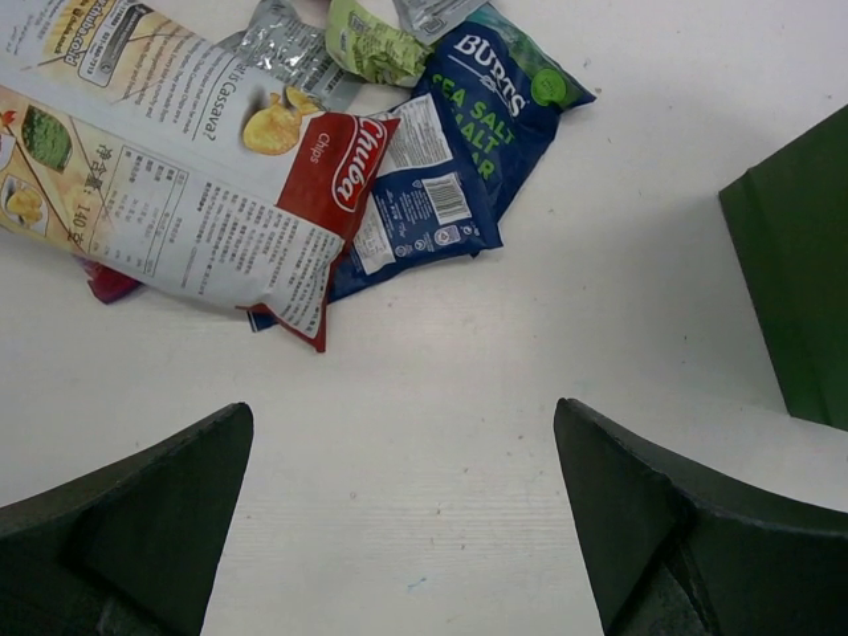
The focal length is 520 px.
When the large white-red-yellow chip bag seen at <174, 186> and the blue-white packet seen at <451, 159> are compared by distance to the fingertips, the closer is the large white-red-yellow chip bag.
